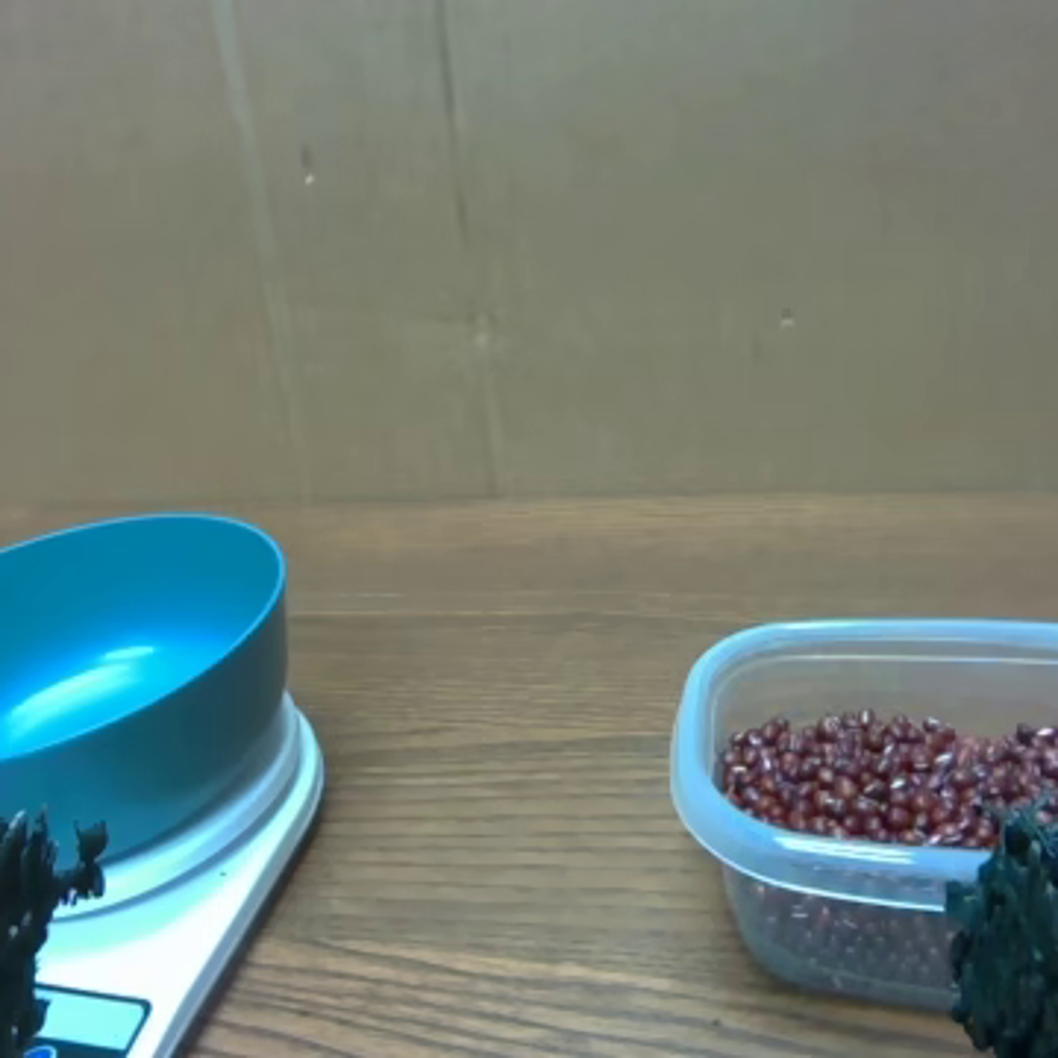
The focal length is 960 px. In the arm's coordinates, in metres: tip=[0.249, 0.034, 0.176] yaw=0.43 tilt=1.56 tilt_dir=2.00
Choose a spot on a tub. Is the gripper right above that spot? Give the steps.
Tub: pixel (974, 633)
Going straight down, the gripper lands: below the picture
Offset right in the picture: about 0.143 m
Offset up in the picture: about 0.209 m
Picture right, in the arm's axes = (cos(yaw), sin(yaw)) = (cos(0.43), sin(0.43)) = (0.909, 0.417)
Picture up, in the arm's axes = (-sin(yaw), cos(yaw)) = (-0.417, 0.909)
Move = offset right * picture right + offset up * picture up = 0.143 * (0.909, 0.417) + 0.209 * (-0.417, 0.909) = (0.043, 0.250) m
Target = tip + move = (0.249, 0.034) + (0.043, 0.250) = (0.292, 0.284) m
Distance to move = sqrt(0.043^2 + 0.250^2) = 0.254 m
Lined up (within 0.02 m)? 0.254 >= 0.02, so no
